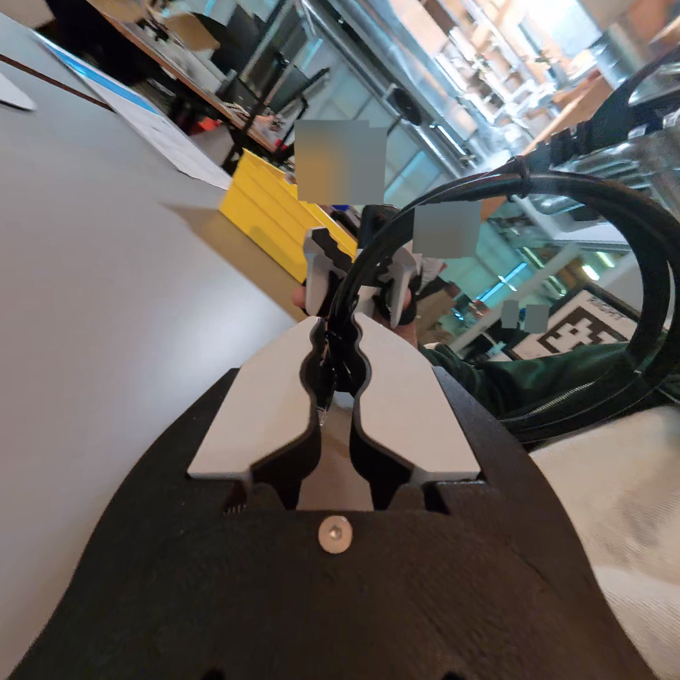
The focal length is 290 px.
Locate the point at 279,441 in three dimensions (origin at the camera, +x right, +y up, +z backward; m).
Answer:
(-0.015, -0.025, -0.071)

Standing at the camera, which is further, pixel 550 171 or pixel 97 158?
pixel 97 158

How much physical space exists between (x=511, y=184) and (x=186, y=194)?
0.47m

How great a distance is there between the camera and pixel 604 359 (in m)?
0.34

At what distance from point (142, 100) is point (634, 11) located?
3.53m

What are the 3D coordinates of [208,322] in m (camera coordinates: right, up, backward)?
(-0.115, 0.015, -0.250)

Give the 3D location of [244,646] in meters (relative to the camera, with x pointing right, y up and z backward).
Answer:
(-0.013, -0.042, -0.039)

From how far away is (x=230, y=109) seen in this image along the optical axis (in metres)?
3.00

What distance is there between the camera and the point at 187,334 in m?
0.22

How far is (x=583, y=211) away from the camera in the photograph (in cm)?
352.6

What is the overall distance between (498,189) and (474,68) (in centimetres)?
517.1

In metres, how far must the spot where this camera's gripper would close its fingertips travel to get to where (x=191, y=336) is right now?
0.14

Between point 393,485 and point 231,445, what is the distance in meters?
0.04

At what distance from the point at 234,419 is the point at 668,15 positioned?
3.91 metres

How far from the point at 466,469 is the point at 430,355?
0.33m

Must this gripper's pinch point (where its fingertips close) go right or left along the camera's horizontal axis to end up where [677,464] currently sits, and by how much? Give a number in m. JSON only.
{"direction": "right", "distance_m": 0.280}

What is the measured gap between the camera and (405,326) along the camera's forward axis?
258 millimetres

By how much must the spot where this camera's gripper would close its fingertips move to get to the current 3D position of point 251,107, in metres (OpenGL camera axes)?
(-1.000, 2.616, -3.077)

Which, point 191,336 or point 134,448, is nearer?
point 134,448

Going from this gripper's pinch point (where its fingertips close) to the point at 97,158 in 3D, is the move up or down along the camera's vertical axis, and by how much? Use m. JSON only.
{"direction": "up", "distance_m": 0.190}

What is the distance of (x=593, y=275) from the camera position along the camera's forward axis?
3.85 metres

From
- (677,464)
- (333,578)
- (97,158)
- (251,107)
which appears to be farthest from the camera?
(251,107)

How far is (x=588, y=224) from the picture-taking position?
3.52m

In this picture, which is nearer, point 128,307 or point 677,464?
point 128,307

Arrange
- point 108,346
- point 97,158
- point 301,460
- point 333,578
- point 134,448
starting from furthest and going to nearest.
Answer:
point 97,158, point 108,346, point 134,448, point 301,460, point 333,578

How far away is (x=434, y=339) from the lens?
462.4 cm

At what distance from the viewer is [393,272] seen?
0.22 metres
